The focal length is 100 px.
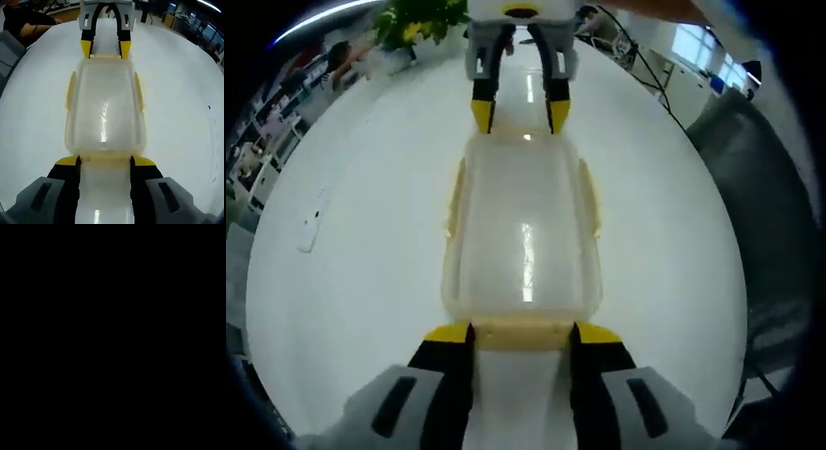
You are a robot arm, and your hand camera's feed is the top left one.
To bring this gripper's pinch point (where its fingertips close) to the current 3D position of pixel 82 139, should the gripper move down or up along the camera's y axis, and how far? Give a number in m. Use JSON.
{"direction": "up", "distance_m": 0.020}

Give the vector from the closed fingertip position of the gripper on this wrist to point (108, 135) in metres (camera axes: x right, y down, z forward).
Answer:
(-0.005, -0.027, 0.001)

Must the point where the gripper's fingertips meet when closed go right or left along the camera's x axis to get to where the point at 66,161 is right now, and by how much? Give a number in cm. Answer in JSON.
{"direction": "left", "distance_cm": 4.5}

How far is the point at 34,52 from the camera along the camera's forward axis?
20.6 cm

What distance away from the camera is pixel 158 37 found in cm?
27.5

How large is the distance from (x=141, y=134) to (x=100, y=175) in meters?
0.080

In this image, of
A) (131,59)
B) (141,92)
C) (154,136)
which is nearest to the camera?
(154,136)

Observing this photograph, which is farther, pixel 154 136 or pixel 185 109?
pixel 185 109

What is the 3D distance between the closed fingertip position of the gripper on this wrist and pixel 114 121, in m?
0.045

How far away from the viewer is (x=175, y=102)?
0.163 meters

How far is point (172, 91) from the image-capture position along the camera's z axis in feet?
0.565

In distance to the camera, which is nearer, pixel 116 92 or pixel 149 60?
pixel 116 92

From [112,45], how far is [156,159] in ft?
0.860

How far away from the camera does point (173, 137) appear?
5.43 inches

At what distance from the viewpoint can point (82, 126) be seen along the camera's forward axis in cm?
13.1

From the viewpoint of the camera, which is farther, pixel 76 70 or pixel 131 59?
pixel 131 59

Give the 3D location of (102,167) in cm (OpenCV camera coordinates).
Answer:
(-1.1, 7.2, 11.3)

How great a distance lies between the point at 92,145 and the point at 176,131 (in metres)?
0.138

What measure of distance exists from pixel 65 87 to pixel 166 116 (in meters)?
0.180

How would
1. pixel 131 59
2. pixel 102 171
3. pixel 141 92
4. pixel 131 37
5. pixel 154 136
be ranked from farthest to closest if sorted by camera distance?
pixel 131 37, pixel 131 59, pixel 141 92, pixel 154 136, pixel 102 171

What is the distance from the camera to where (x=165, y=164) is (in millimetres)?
122

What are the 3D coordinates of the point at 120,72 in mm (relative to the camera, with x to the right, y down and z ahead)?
(16, -73, 172)

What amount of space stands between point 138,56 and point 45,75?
0.216 metres

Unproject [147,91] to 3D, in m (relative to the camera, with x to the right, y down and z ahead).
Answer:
(0.063, -0.036, 0.165)

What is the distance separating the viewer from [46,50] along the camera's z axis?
204mm

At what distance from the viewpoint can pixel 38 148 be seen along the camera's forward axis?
0.115 meters
